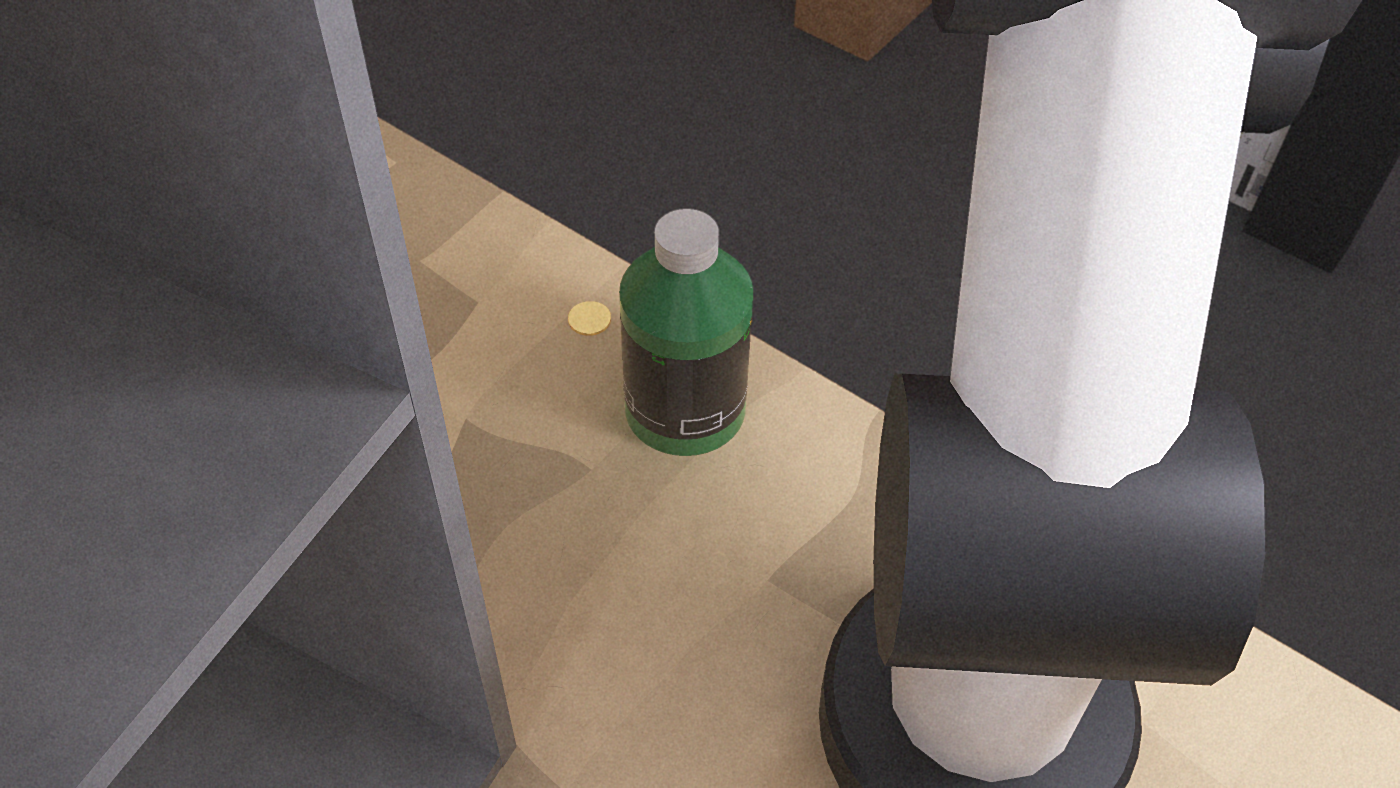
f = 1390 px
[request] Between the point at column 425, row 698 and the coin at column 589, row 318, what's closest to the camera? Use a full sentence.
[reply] Between the point at column 425, row 698 and the coin at column 589, row 318, the lens is nearest to the point at column 425, row 698.
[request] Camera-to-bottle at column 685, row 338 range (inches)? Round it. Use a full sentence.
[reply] Seen from the camera, the bottle at column 685, row 338 lies at a depth of 26 inches.
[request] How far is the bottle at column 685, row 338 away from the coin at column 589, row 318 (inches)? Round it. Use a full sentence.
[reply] The actual distance between the bottle at column 685, row 338 and the coin at column 589, row 318 is close to 6 inches.
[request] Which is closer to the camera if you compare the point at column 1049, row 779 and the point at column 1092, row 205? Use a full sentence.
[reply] Looking at the point at column 1049, row 779 and the point at column 1092, row 205, the camera sits closer to the point at column 1092, row 205.
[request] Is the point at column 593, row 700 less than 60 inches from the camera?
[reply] yes
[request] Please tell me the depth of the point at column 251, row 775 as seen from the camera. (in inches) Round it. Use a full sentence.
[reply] The distance from the camera to the point at column 251, row 775 is 24 inches.
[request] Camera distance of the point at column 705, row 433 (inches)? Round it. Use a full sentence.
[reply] The camera is separated from the point at column 705, row 433 by 28 inches.
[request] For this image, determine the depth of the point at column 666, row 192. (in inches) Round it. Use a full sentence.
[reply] The point at column 666, row 192 has a depth from the camera of 72 inches.
